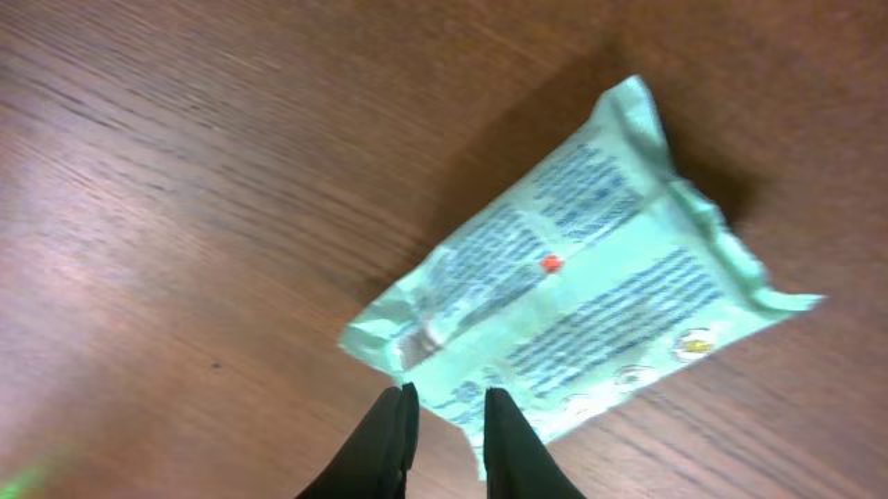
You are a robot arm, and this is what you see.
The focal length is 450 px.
- From the wrist camera, does the packet show up left or right of the gripper? Reply in plain English.
- right
- how far ahead of the gripper tips is the packet along its axis
Measure in cm. Reply in plain English.
- 4.3 centimeters from the fingertips.
